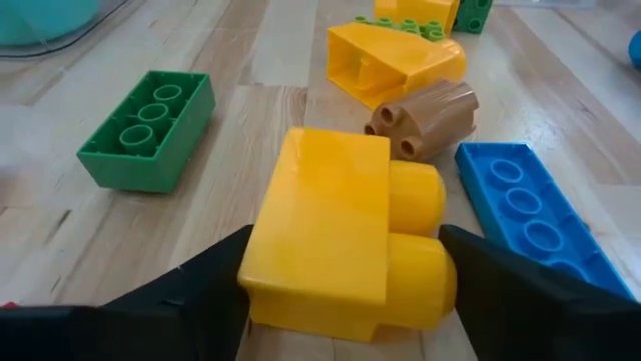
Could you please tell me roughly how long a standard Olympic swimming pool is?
A standard Olympic swimming pool is 50 metres long.
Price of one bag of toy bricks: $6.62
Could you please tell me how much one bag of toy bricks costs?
One bag of toy bricks costs $6.62.
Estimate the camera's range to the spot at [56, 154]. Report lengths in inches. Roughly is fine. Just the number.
6
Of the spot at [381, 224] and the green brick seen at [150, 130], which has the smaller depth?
spot at [381, 224]
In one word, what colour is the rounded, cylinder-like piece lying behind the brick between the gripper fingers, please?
Brown
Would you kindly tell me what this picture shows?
It shows a close-up view of a gripper at a toy brick, with other toy bricks lying around on a wooden surface.
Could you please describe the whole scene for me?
Several plastic toy building bricks are scattered across a wooden surface. Dark gripper fingers reach in from the lower edge, on either side of one of the bricks. More toy pieces and a few partly visible objects can be seen towards the back and sides.
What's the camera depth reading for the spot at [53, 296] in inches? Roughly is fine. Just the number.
4
